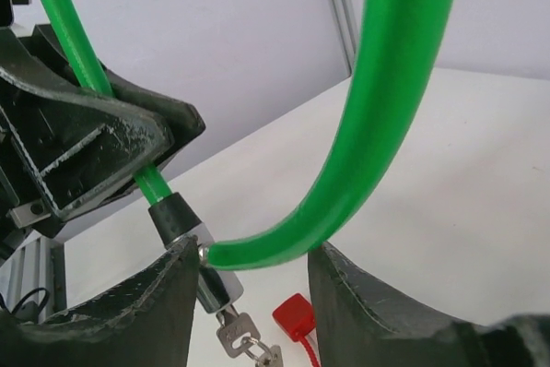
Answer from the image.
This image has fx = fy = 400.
The side-to-side move that centers the gripper on the key at (271, 361) is 0.4 in right.
